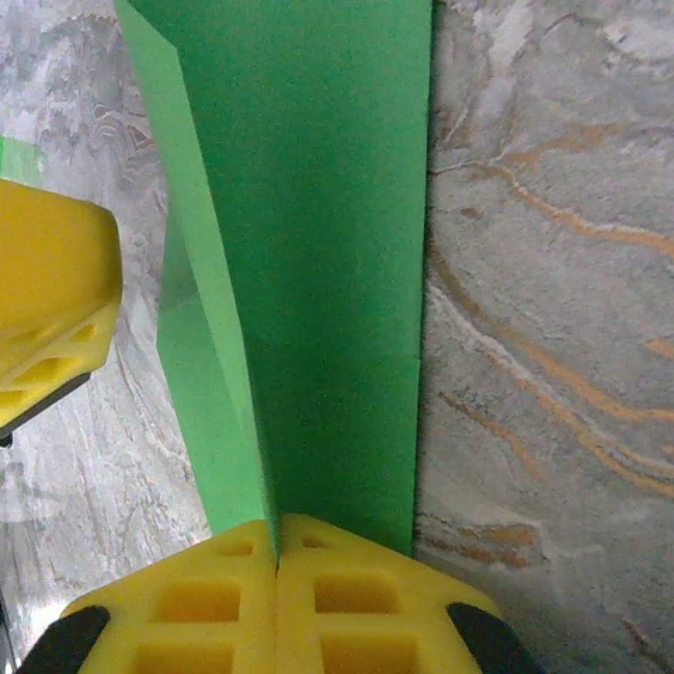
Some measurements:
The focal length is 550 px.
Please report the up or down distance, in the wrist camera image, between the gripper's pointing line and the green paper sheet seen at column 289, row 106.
up: 6.8 cm
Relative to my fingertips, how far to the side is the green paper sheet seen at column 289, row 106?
right: 0.2 cm
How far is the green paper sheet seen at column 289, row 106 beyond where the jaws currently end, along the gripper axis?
approximately 3.3 cm
